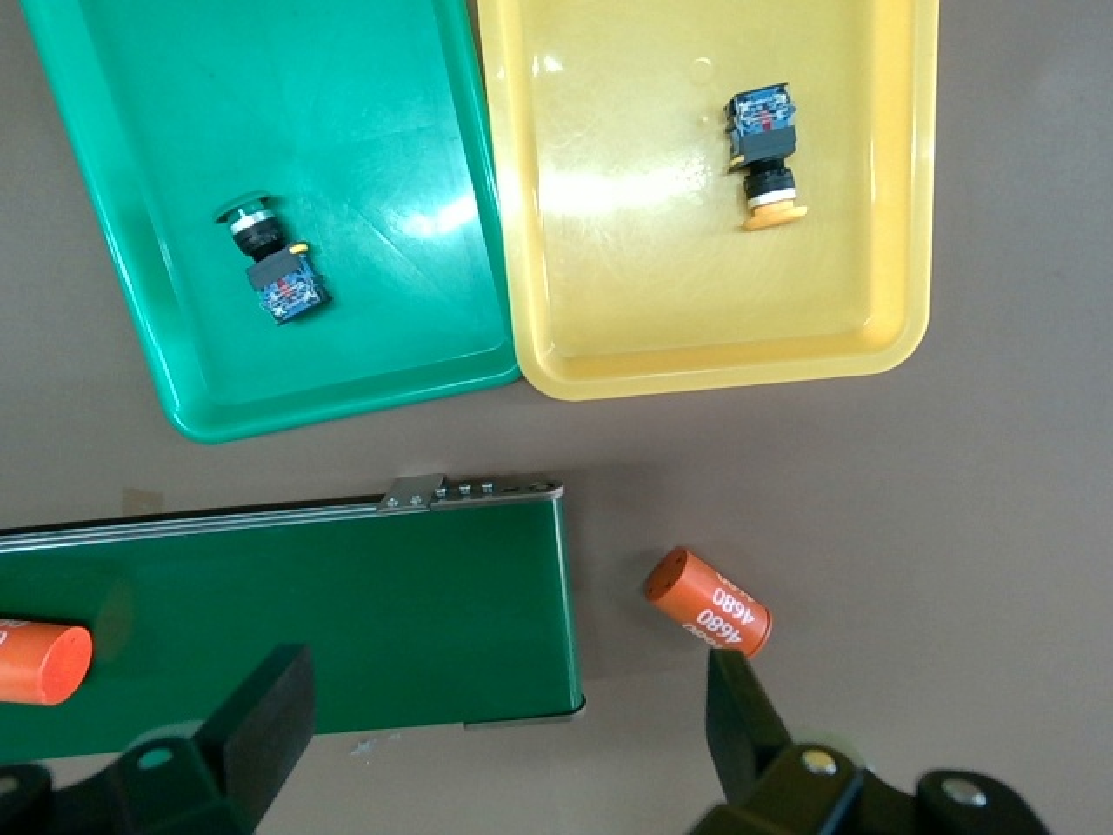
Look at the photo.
**Question:** Is the orange cylinder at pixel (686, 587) less than 20 millimetres wide?
1. No
2. Yes
**Answer:** 1

**Question:** Starting at the yellow tray at pixel (644, 294) in the picture, would you move down or up to reach the green tray at pixel (338, 108)?
1. up
2. down
**Answer:** 1

**Question:** Compared to the green tray at pixel (338, 108), does the orange cylinder lie to the left or the right in this wrist-camera image?
1. left
2. right
**Answer:** 2

**Question:** Using the wrist camera's axes, express the position of the yellow tray at pixel (644, 294) relative to the orange cylinder at pixel (686, 587) as left/right, up/down and forward/back distances.
1. 29 millimetres right, 197 millimetres up, 8 millimetres back
2. 29 millimetres left, 197 millimetres down, 8 millimetres back
3. 29 millimetres left, 197 millimetres up, 8 millimetres back
4. 29 millimetres right, 197 millimetres down, 8 millimetres back
**Answer:** 3

